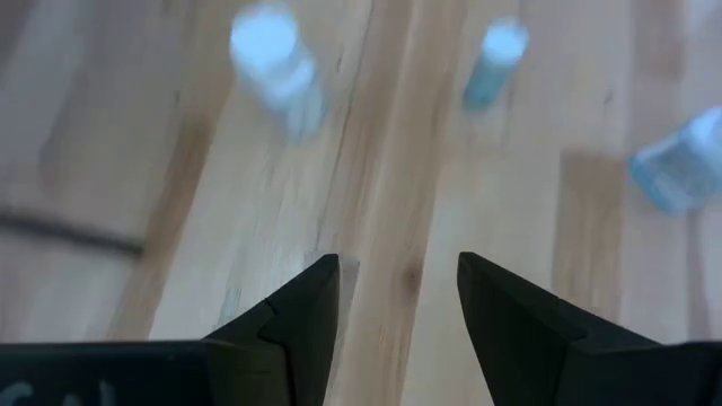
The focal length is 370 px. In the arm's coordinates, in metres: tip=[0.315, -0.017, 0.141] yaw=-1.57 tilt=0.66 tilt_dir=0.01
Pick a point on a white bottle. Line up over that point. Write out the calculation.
White bottle: at (675, 168)
Where the gripper would land: (382, 301)
Error right in the picture: about 0.186 m
Error up in the picture: about 0.079 m
Picture right, in the arm's axes = (cos(yaw), sin(yaw)) = (cos(-1.57), sin(-1.57)) = (0.001, -1.000)
Picture up, in the arm's axes = (-sin(yaw), cos(yaw)) = (1.000, 0.001)
Move = error right * picture right + error up * picture up = 0.186 * (0.001, -1.000) + 0.079 * (1.000, 0.001) = (0.079, -0.186) m
New position = tip + move = (0.315, -0.017) + (0.079, -0.186) = (0.394, -0.203) m
Length of the move = sqrt(0.079^2 + (-0.186)^2) = 0.202 m
Lined up before moving (within 0.02 m)? 0.202 >= 0.02, so no
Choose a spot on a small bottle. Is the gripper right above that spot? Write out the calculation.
Small bottle: at (274, 63)
Where the gripper would land: (382, 301)
Error right in the picture: about -0.061 m
Error up in the picture: about 0.123 m
Picture right, in the arm's axes = (cos(yaw), sin(yaw)) = (cos(-1.57), sin(-1.57)) = (0.001, -1.000)
Picture up, in the arm's axes = (-sin(yaw), cos(yaw)) = (1.000, 0.001)
Move = error right * picture right + error up * picture up = -0.061 * (0.001, -1.000) + 0.123 * (1.000, 0.001) = (0.123, 0.061) m
New position = tip + move = (0.315, -0.017) + (0.123, 0.061) = (0.438, 0.044) m
Length of the move = sqrt(0.123^2 + 0.061^2) = 0.137 m
Lined up (within 0.02 m)? 0.137 >= 0.02, so no
